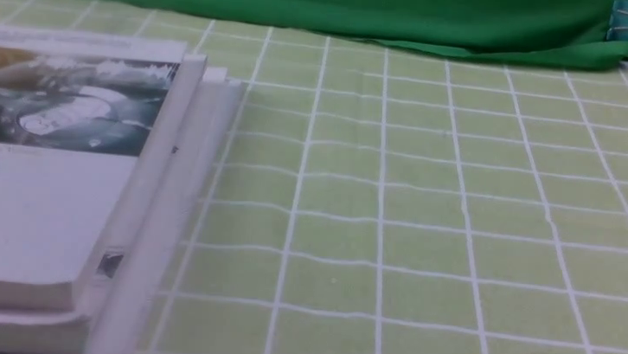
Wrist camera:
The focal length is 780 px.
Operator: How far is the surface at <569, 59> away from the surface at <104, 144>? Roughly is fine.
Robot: 378 millimetres
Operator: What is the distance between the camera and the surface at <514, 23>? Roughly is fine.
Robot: 610 millimetres
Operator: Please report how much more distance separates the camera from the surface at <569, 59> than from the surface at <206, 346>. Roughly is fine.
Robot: 279 millimetres
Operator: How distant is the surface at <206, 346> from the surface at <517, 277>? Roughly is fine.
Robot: 157 millimetres
